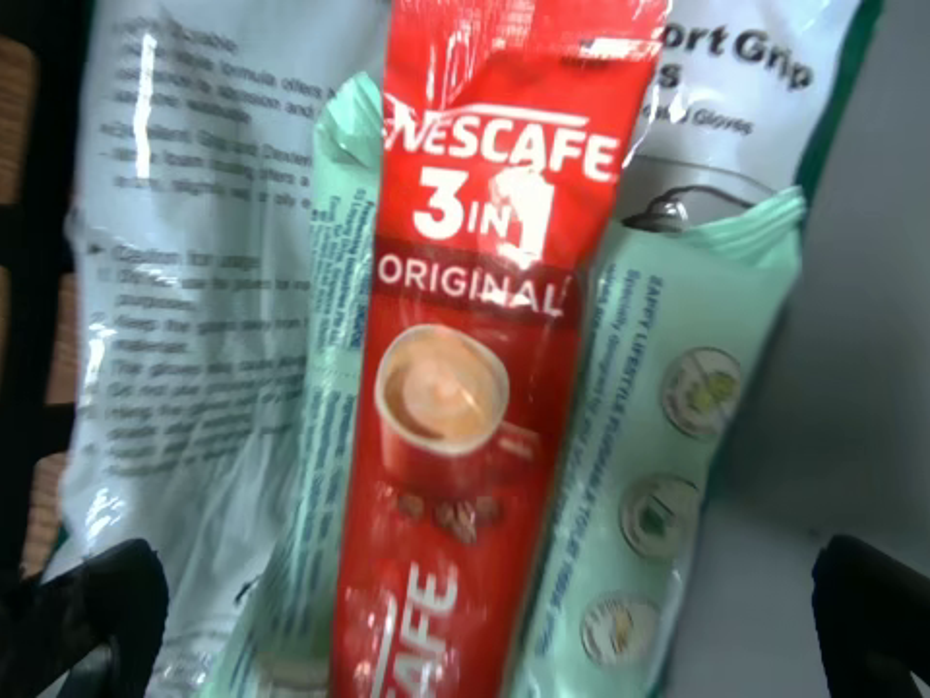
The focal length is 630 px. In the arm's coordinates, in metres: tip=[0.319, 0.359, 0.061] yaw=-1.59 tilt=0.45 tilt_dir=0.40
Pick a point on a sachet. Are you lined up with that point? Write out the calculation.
Sachet: pixel (473, 369)
Where the gripper would land: (488, 573)
Gap right in the image ≈ 0.001 m
Gap up in the image ≈ 0.033 m
Image right, in the arm's axes = (cos(yaw), sin(yaw)) = (cos(-1.59), sin(-1.59)) = (-0.019, -1.000)
Image up, in the arm's axes = (-sin(yaw), cos(yaw)) = (1.000, -0.019)
Move = gap right · image right + gap up · image up = 0.001 · (-0.019, -1.000) + 0.033 · (1.000, -0.019) = (0.033, -0.002) m
New position = tip + move = (0.319, 0.359) + (0.033, -0.002) = (0.352, 0.357) m
Distance to move = √(0.033² + (-0.002)²) = 0.033 m
Lined up (within 0.02 m)? 0.033 ≥ 0.02, so no
